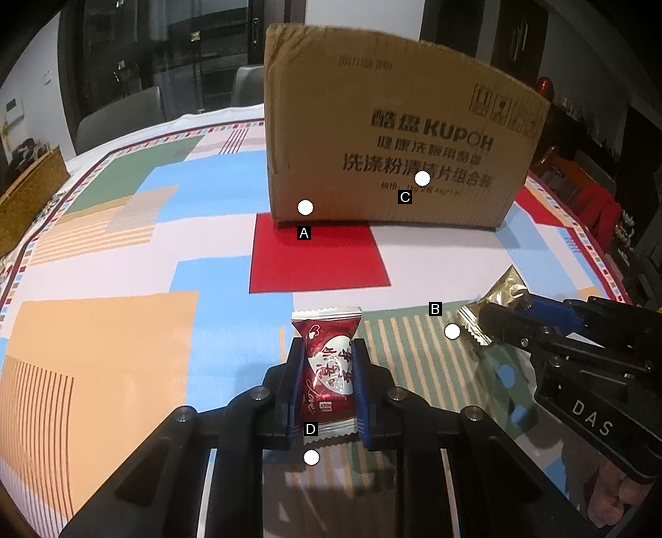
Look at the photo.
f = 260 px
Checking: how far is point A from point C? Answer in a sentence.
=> The straight-line distance between point A and point C is 0.09 m.
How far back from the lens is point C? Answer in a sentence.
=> Point C lies at roughly 0.17 m from the camera.
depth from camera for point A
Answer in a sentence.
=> The estimated depth of point A from the camera is 0.19 m.
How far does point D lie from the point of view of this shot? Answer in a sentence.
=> Point D is at a depth of 0.10 m.
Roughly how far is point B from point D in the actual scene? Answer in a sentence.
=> Point D lies at a distance from point B of about 0.12 m.
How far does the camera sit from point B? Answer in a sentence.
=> The distance from the camera to point B comes out to 0.15 m.
